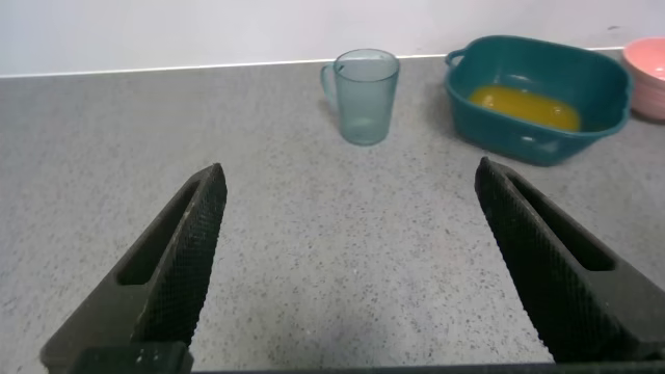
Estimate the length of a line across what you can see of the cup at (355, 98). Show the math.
True size ≈ 12.5 cm
Opposite edges: (348, 141), (365, 49)
Size in the image = √((365 − 348)² + (141 − 49)²) = 94 px
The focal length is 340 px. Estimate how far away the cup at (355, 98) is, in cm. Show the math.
Depth = focal length × true size / size in the image = 340 × 12.5 / 94 = 45.2 cm
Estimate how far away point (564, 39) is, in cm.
61.4
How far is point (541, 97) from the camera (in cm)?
51.6
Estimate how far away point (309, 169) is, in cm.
45.8
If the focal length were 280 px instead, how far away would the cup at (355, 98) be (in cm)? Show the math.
Depth = focal length × true size / size in the image = 280 × 12.5 / 94 = 37.2 cm
